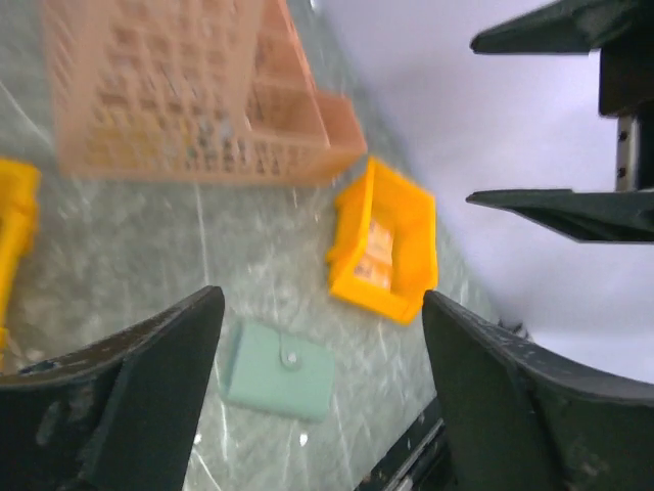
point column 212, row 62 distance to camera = 0.29m
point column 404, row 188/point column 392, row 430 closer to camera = point column 392, row 430
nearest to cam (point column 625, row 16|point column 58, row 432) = point column 58, row 432
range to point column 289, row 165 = 0.47m
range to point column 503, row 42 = 0.21m
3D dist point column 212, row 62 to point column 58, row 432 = 0.28m
